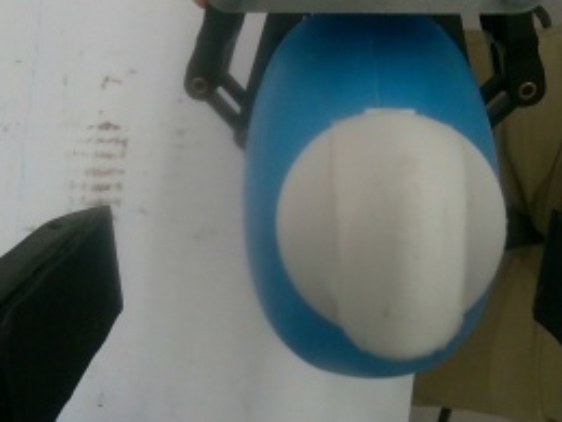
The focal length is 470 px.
depth of the point at (61,295) - 3.5 inches
the point at (519,59) z-depth - 4.6 inches
the point at (89,392) → the point at (74,228) length - 11.7 inches
